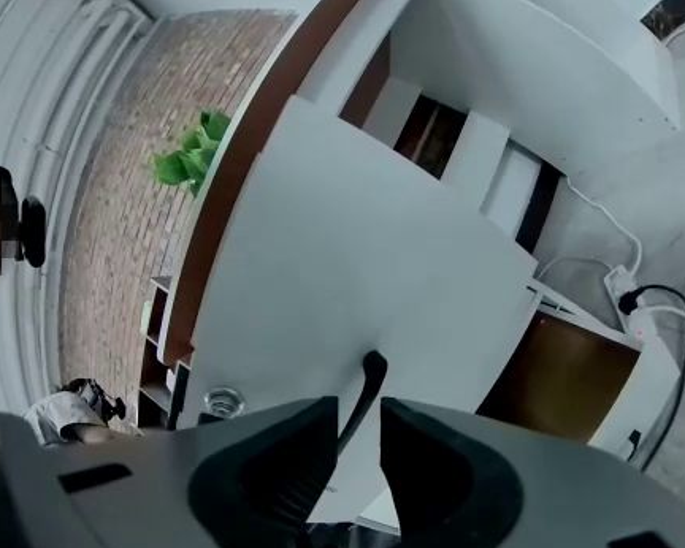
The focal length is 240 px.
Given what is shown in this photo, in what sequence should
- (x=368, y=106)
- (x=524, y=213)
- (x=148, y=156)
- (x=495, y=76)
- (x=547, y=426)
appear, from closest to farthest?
(x=547, y=426) → (x=495, y=76) → (x=368, y=106) → (x=524, y=213) → (x=148, y=156)

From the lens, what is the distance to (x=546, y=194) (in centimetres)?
69.2

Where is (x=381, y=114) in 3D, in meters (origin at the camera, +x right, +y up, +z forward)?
(0.119, 0.507, 0.678)

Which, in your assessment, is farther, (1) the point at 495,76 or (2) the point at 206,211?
(1) the point at 495,76

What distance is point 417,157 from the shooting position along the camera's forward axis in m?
0.799

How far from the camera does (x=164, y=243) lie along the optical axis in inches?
39.39

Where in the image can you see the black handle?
[367, 398]

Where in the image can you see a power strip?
(625,285)

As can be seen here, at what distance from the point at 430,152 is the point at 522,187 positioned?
14.09 inches

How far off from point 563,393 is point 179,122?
166.9cm

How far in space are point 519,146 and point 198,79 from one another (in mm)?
1499

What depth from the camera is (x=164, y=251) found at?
39.49 inches

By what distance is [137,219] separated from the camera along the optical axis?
3.358 feet

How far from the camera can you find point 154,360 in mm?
957

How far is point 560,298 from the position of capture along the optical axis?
0.267 m

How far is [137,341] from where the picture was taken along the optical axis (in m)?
1.065

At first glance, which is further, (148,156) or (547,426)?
(148,156)

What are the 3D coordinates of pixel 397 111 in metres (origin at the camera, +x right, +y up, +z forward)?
(0.169, 0.519, 0.671)

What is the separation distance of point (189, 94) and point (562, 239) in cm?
176.2
